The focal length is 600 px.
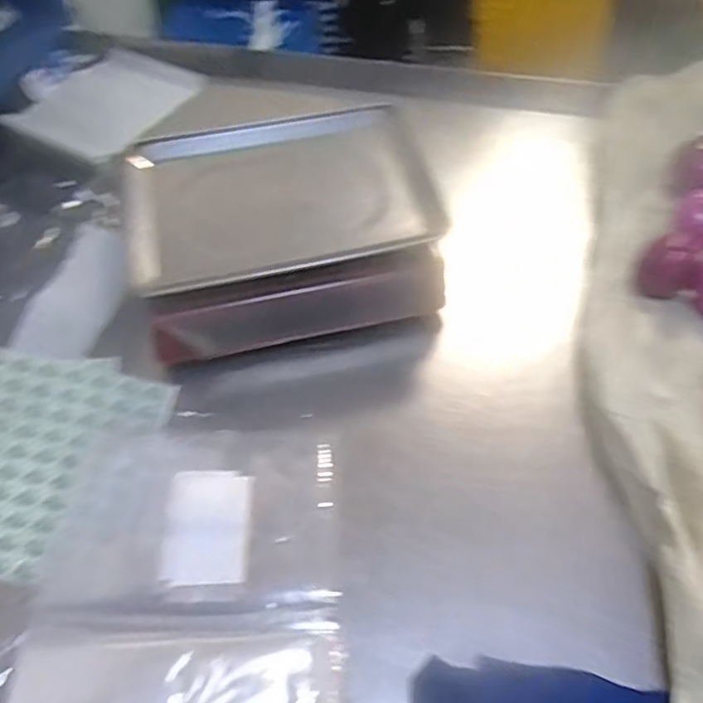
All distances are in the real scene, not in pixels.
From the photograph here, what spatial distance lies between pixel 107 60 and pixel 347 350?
77.8 centimetres

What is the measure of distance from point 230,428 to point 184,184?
262 mm

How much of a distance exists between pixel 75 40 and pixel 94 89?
8.1 cm

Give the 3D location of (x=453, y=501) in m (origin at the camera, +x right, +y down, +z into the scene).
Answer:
(0.097, 0.143, 0.576)

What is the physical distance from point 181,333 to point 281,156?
0.23 meters

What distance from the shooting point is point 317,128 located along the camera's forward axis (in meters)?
0.69

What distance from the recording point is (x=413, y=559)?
0.56 meters

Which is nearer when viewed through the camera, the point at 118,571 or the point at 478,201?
the point at 118,571

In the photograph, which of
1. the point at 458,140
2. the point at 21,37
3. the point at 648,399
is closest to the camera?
the point at 648,399

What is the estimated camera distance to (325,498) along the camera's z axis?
0.56 meters

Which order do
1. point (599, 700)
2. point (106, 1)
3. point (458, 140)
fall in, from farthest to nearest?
1. point (106, 1)
2. point (458, 140)
3. point (599, 700)

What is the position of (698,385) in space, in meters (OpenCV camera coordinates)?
(0.348, 0.035, 0.607)

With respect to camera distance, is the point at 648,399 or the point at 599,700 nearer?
the point at 599,700

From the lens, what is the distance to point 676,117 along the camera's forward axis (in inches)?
33.01

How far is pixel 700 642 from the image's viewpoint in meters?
0.44

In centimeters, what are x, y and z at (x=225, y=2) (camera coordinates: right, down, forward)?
(-38.8, -107.4, 185.7)

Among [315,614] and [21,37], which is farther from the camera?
[21,37]

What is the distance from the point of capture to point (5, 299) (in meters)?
0.67

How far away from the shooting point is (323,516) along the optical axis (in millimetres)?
553

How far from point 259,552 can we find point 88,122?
83.8 cm

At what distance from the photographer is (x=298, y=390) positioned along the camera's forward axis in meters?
0.65

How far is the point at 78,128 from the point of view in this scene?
100.5 centimetres

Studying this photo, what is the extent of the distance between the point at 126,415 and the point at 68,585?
0.542 ft
